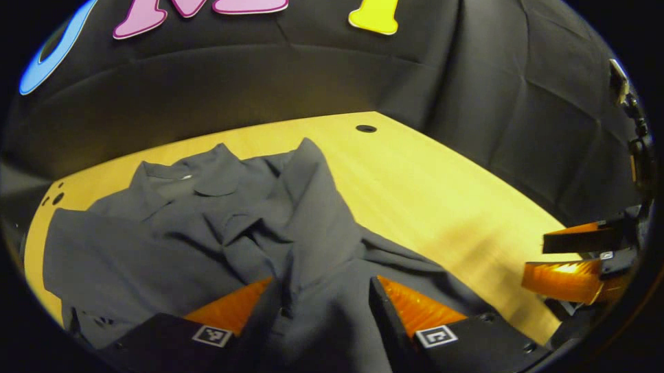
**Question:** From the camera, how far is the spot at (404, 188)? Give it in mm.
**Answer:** About 323 mm

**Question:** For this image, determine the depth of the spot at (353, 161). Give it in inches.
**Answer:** About 15.1 in

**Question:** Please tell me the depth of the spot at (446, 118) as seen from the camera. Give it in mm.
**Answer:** About 625 mm

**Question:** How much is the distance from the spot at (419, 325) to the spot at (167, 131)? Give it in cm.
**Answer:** About 58.7 cm

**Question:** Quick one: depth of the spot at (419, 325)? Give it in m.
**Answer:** About 0.069 m

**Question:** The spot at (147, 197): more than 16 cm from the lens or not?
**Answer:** Yep

